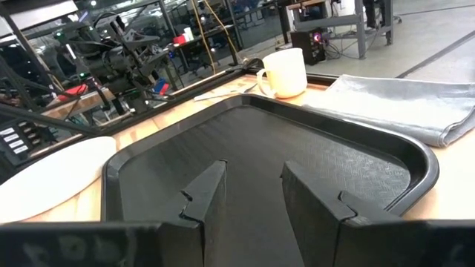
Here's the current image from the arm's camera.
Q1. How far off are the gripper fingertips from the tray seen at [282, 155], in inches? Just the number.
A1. 9.9

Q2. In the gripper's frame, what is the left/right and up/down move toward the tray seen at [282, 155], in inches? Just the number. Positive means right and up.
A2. 2.2, -3.9

